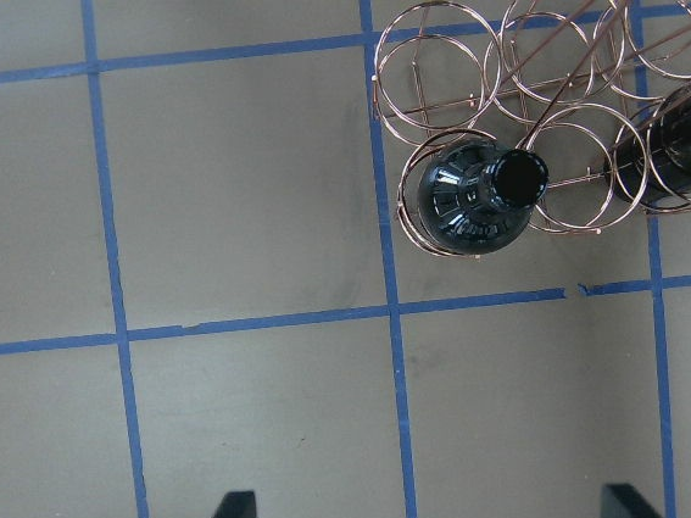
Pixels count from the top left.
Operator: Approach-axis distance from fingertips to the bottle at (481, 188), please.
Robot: About 4.6in.
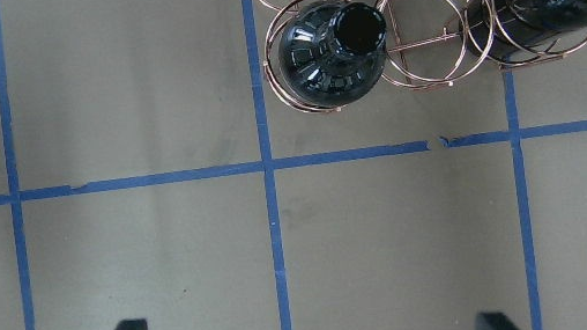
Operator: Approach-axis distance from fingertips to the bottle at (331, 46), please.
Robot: About 4.7in.
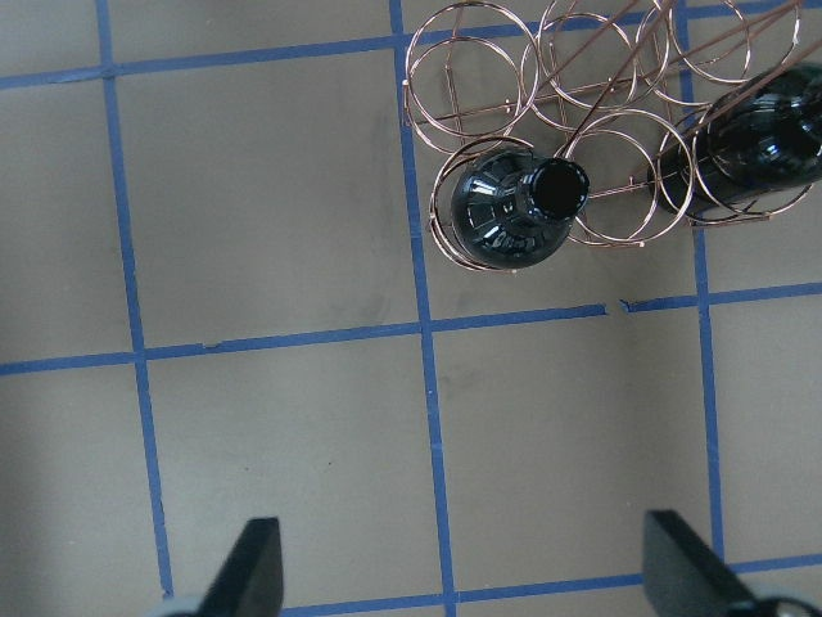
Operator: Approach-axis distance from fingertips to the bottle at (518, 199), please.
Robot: About 4.6in.
